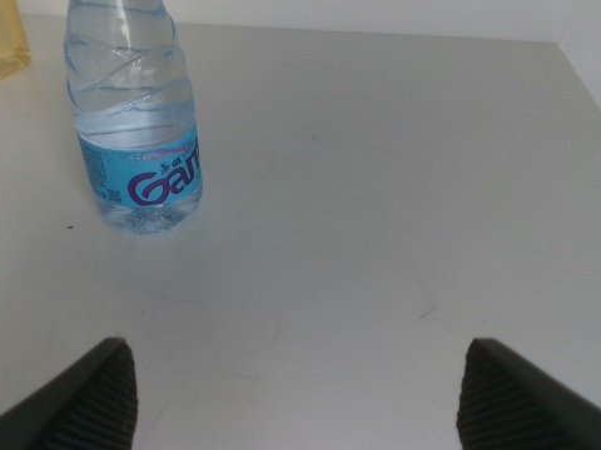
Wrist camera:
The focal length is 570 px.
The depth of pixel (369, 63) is 547 millimetres.
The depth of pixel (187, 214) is 344 millimetres.
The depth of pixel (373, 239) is 348 millimetres.
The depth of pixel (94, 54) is 268 millimetres.
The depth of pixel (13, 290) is 301 millimetres.
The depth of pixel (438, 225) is 361 millimetres.
